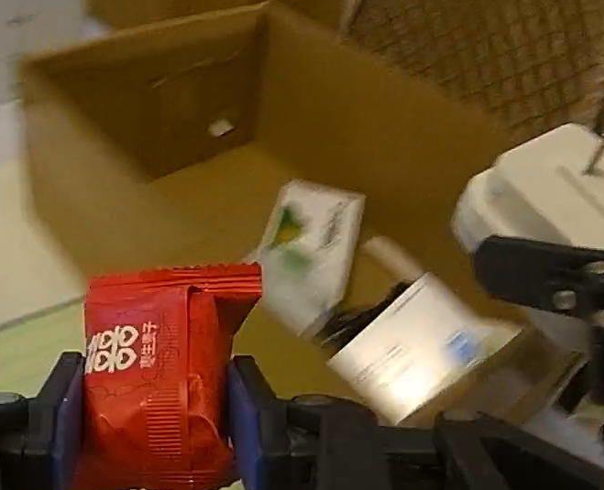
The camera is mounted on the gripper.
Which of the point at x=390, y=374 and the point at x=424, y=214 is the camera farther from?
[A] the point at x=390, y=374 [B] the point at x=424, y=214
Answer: [B]
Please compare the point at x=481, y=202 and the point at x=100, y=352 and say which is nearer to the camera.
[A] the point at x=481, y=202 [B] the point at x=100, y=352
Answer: [B]
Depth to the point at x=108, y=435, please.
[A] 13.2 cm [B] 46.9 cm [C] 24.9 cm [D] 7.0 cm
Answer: [A]
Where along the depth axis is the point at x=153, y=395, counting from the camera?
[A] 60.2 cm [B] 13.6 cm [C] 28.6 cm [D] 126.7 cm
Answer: [B]
